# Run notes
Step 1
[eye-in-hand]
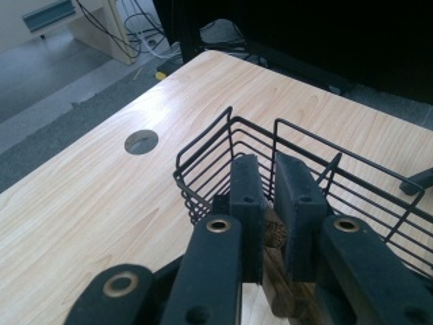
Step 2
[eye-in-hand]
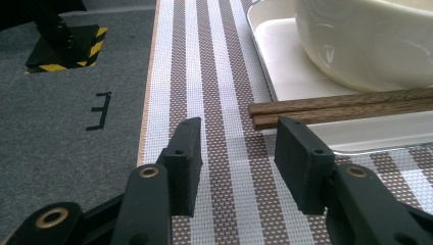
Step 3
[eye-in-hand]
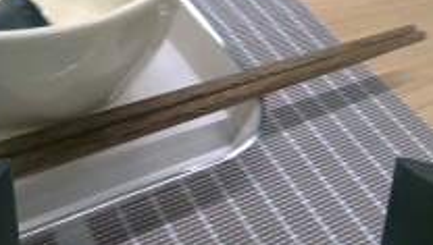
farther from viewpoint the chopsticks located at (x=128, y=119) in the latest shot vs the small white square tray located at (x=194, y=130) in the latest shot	the small white square tray
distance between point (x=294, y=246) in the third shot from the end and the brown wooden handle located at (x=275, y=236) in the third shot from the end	0.9 centimetres
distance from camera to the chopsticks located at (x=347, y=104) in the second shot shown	10.3 centimetres
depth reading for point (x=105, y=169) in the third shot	16.1 centimetres
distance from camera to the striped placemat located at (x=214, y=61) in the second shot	17.2 centimetres
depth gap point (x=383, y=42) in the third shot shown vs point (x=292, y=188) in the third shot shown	4.8 centimetres
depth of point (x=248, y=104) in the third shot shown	18.2 centimetres
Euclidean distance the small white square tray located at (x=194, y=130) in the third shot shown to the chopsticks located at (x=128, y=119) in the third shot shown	3.6 centimetres
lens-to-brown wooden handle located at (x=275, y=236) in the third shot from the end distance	8.6 centimetres
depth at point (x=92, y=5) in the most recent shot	20.1 centimetres
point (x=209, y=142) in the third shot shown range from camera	17.8 centimetres
